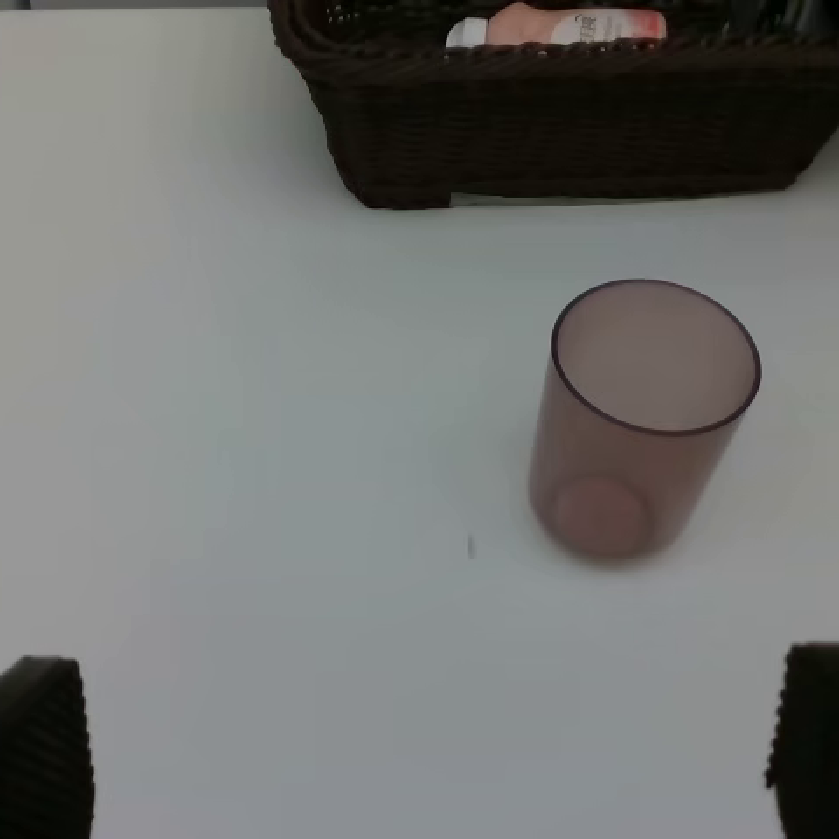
1. what's the x/y/z offset of the mauve cup from the fingertips in millimeters? camera axes: x right, y down, z forward
[90, -52, 265]
